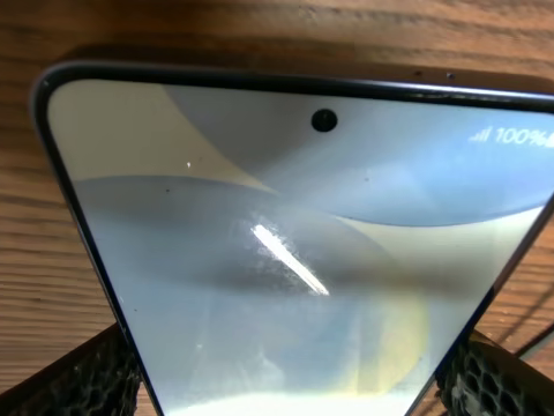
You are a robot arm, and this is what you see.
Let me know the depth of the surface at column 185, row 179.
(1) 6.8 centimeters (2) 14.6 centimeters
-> 1
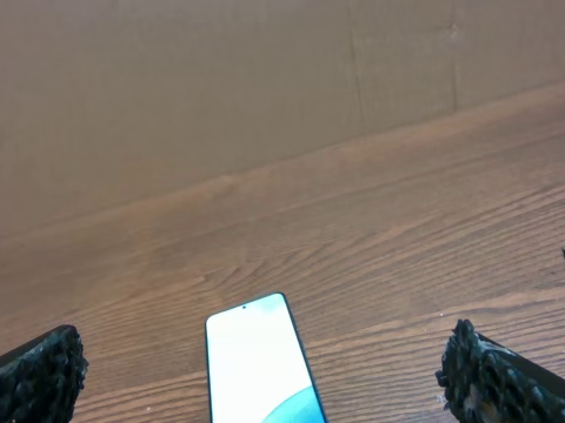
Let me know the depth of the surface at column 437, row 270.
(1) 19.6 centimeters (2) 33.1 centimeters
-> 2
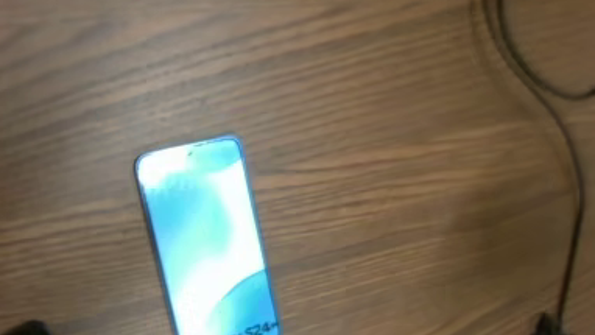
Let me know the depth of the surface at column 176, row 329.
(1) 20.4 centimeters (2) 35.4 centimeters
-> 2
